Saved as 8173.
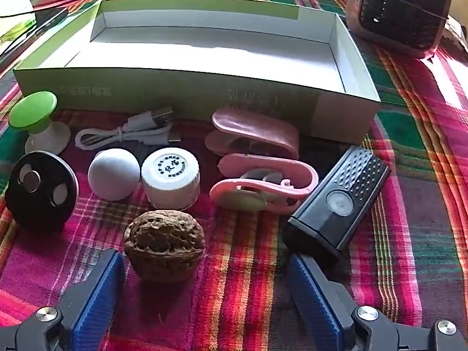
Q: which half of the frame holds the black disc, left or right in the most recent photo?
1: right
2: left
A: 2
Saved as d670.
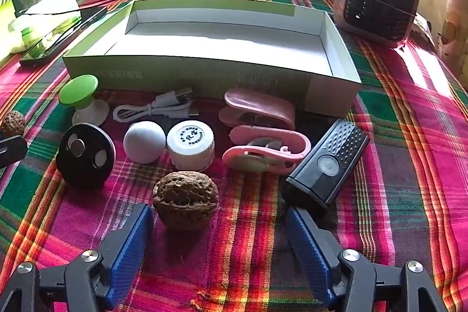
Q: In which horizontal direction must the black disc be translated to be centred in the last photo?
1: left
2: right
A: 2
